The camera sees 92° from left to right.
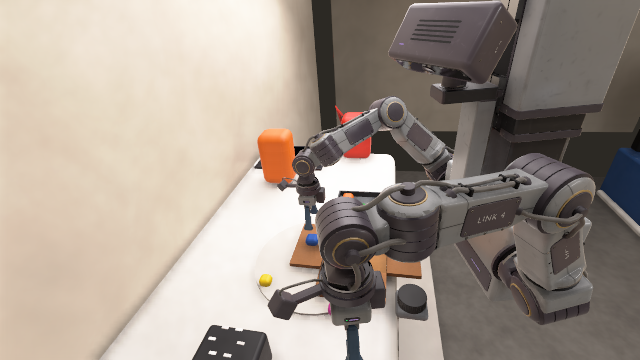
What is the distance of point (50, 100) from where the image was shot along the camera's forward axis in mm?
577

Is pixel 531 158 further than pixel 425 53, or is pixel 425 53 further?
pixel 425 53

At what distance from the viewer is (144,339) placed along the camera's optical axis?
0.73 metres

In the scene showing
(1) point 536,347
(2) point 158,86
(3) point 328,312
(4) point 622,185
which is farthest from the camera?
(4) point 622,185

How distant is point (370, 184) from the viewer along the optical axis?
4.081 ft

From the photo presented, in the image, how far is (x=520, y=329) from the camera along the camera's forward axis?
5.443 feet

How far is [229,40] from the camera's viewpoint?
1.21m

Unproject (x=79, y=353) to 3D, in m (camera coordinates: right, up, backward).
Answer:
(-0.508, -0.366, -0.652)

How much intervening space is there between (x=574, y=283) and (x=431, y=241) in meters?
0.33

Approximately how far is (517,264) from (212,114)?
1.01 m

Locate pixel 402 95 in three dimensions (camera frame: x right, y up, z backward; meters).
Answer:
(1.027, 1.052, -3.844)

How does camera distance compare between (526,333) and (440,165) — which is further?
(526,333)

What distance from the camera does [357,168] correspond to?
1.36m

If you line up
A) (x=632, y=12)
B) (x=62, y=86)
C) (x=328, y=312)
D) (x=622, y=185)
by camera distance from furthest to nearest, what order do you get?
(x=622, y=185), (x=328, y=312), (x=62, y=86), (x=632, y=12)

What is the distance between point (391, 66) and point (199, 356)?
369.9 cm

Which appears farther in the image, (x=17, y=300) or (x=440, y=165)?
(x=440, y=165)

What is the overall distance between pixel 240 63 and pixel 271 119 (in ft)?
1.36

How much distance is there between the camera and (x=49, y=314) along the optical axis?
0.59m

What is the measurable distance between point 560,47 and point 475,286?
5.829 feet

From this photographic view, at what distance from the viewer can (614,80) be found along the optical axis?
3326mm

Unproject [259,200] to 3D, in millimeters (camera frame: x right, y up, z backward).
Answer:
(-236, -80, -1205)

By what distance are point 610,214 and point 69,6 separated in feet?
10.90

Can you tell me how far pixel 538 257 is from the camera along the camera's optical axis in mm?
449
